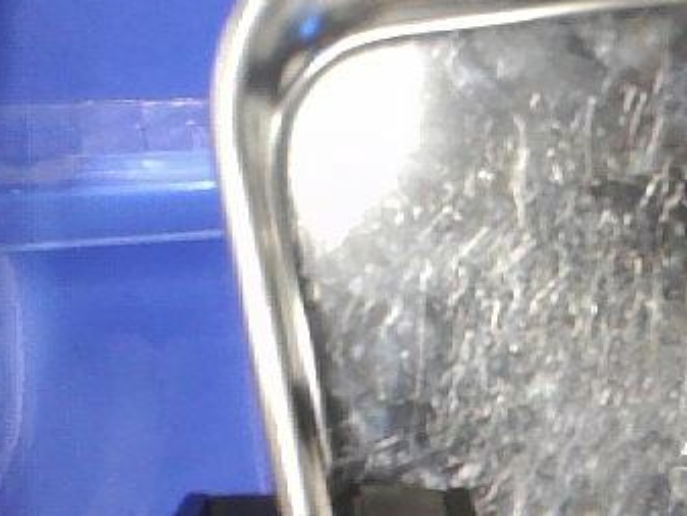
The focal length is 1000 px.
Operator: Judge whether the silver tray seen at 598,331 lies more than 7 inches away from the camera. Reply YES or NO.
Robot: NO.
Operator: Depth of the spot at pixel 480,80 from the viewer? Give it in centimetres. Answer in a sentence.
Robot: From where the picture was taken, the spot at pixel 480,80 is about 13.6 centimetres away.
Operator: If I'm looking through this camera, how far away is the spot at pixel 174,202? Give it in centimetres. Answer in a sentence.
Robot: The estimated depth of the spot at pixel 174,202 from the camera is 20.5 centimetres.
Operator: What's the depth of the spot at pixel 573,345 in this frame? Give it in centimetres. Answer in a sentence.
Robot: Looking through the camera, the spot at pixel 573,345 is about 13.4 centimetres away.
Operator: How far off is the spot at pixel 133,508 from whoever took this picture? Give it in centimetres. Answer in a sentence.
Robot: The distance between the lens and the spot at pixel 133,508 is 29.7 centimetres.
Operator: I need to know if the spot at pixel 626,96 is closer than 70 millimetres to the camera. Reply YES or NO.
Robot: NO.
